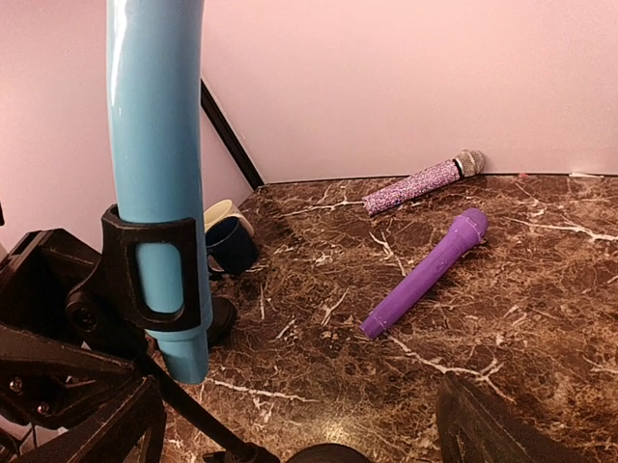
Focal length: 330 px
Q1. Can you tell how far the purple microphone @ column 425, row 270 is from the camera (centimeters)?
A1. Estimated at 39.6cm.

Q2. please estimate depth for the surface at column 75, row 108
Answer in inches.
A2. It's about 24.1in away.

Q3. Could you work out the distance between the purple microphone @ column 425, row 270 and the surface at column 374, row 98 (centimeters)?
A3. ~36.6cm

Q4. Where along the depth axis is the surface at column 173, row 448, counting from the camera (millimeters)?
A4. The camera is 373mm from the surface at column 173, row 448.

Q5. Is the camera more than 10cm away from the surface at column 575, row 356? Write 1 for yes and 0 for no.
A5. 1

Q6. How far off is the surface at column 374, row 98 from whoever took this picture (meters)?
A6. Roughly 0.595m.

